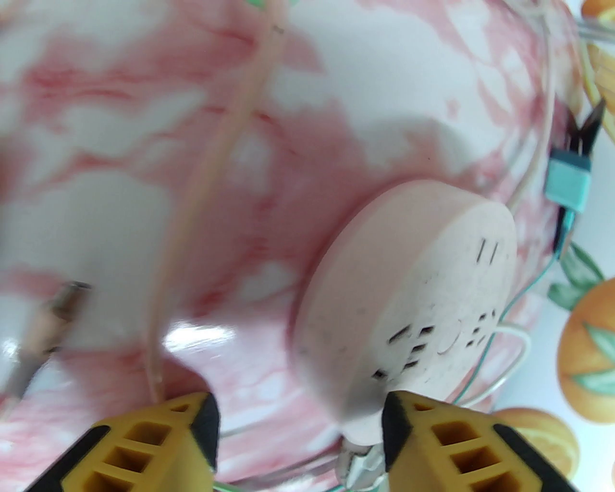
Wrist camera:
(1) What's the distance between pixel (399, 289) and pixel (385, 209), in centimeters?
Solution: 2.6cm
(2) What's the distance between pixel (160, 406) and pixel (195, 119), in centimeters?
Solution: 7.4cm
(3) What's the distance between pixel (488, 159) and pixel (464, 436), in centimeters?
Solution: 12.5cm
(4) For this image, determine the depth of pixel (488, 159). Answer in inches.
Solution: 5.2in
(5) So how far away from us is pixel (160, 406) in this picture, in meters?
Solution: 0.075m
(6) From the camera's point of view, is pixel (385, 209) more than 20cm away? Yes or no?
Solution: no
